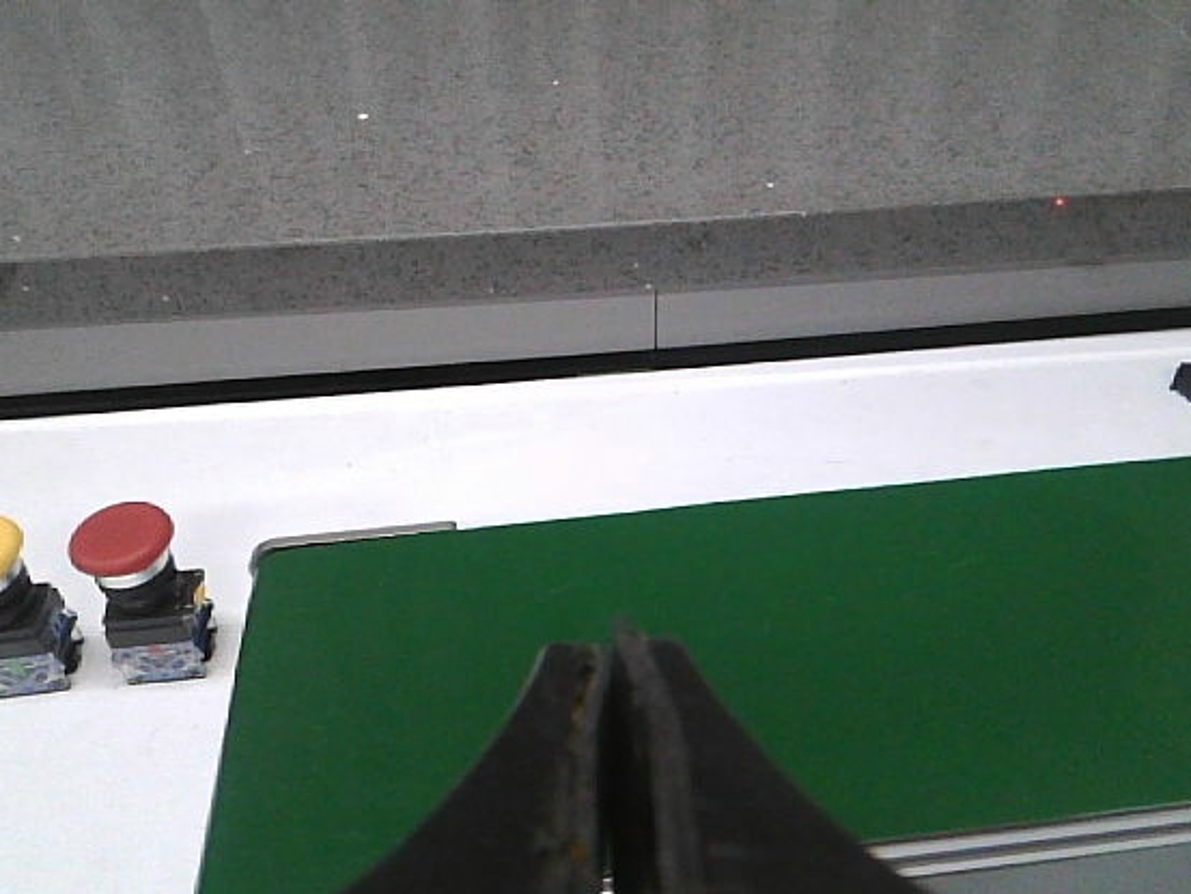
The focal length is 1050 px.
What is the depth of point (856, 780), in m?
0.33
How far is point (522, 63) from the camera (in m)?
0.71
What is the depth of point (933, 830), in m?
0.32
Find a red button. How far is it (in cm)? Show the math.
Location: (121, 537)
Edge pixels: (72, 539), (171, 539)
Size in the image = 171 - 72 = 99 px
True size ≈ 3.7 cm
Depth = focal length * true size / size in the image = 1050 * 3.7 / 99 = 39.2 cm
